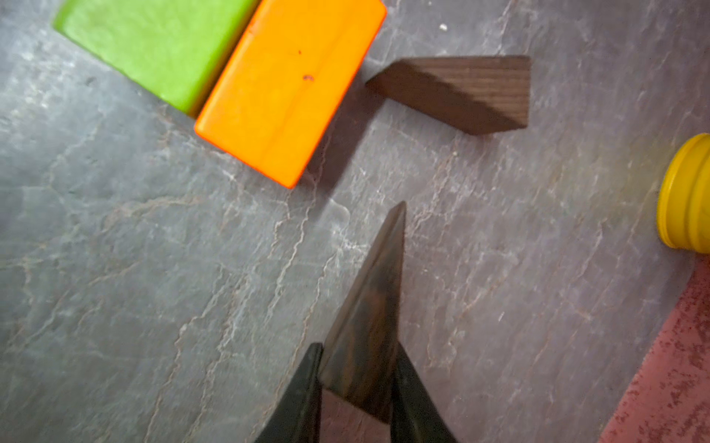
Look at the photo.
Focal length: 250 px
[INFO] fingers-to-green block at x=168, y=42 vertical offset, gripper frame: Up 9.6 cm.
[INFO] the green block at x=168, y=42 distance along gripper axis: 0.9 cm.
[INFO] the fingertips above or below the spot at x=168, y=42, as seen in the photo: Below.
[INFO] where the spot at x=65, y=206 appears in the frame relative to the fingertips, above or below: Above.
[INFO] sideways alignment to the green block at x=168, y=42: Left 4.5 cm.
